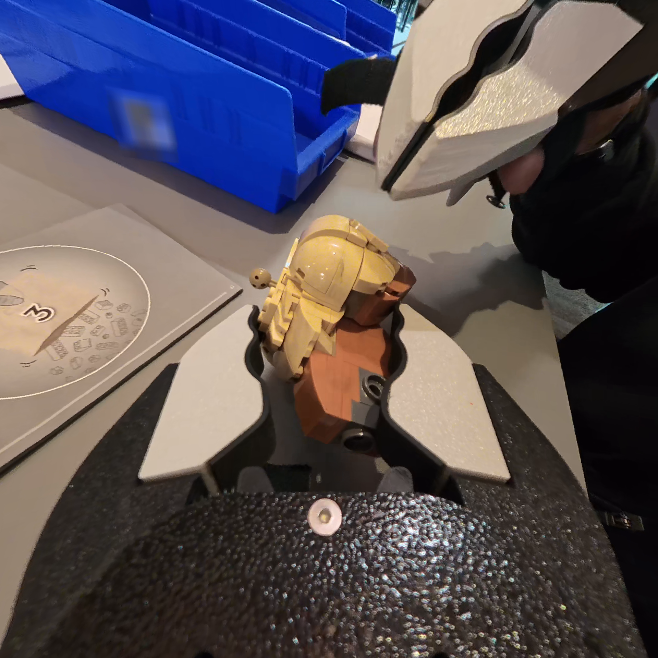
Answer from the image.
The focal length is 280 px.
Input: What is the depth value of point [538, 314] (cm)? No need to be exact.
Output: Depth: 30 centimetres.
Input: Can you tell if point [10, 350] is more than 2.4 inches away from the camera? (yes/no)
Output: yes
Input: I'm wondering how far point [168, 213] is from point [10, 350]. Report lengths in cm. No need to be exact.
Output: 14 centimetres or so.
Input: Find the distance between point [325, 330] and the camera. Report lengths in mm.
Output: Somewhere near 105 millimetres.
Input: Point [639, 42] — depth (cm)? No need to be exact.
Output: Roughly 9 centimetres from the viewpoint.
